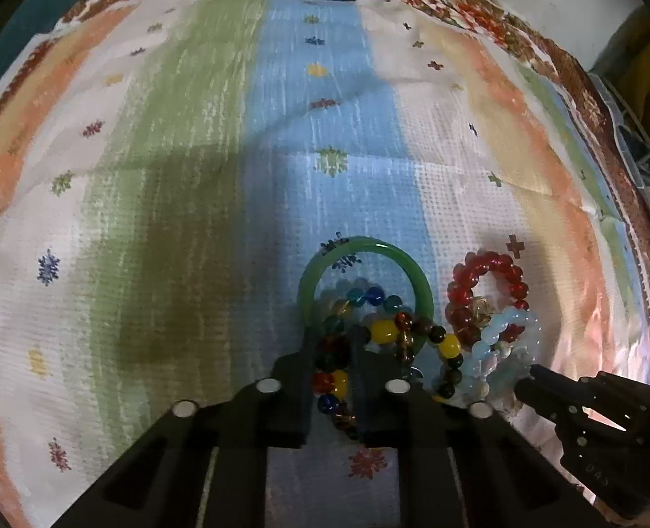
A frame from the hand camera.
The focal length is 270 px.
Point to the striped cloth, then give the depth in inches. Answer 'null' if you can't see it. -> (194, 198), 5.5 in
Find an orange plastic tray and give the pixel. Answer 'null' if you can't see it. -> null
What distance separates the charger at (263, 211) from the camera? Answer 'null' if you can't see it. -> null
